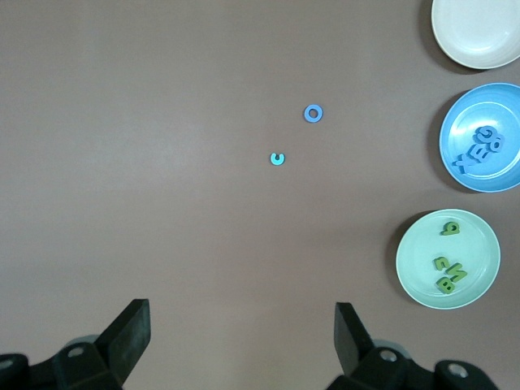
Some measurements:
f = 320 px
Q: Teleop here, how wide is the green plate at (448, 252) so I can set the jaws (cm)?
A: Somewhere near 19.4 cm.
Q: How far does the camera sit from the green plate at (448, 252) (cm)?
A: Close to 61.5 cm.
